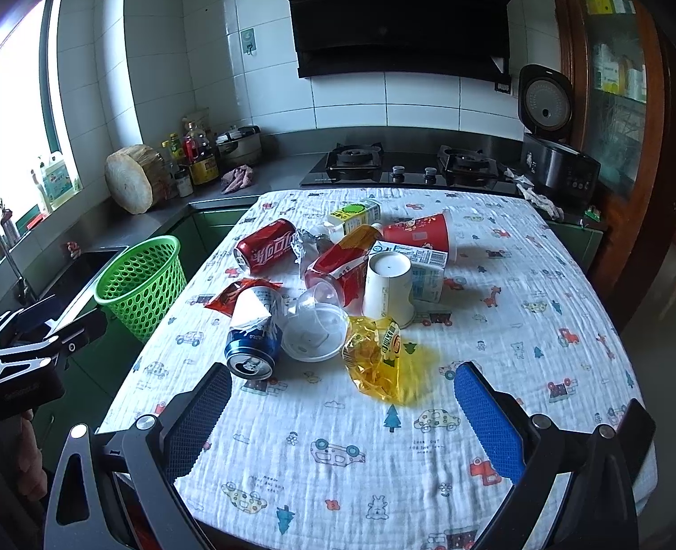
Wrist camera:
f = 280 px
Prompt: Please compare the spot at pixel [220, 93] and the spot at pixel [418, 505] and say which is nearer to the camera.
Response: The spot at pixel [418, 505]

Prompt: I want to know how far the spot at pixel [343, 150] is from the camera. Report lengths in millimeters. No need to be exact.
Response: 1026 mm

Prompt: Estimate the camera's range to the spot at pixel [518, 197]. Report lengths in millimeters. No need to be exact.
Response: 707 mm

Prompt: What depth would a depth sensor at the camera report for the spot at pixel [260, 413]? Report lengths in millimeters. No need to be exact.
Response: 272 mm

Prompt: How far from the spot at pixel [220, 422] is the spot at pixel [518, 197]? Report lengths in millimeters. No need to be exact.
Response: 932 mm

